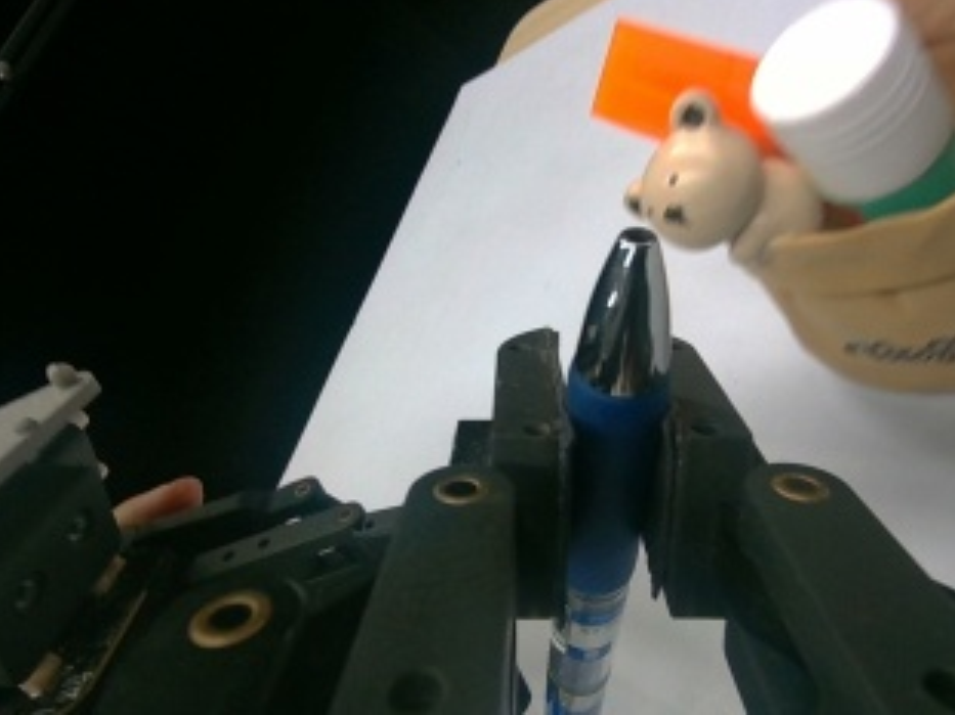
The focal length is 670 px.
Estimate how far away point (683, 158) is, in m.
0.13
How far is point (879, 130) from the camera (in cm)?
11.0
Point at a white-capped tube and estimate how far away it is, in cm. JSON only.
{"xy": [852, 93], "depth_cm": 10.4}
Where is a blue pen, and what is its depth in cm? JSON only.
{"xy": [612, 425], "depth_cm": 8.3}
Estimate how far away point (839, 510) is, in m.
0.07
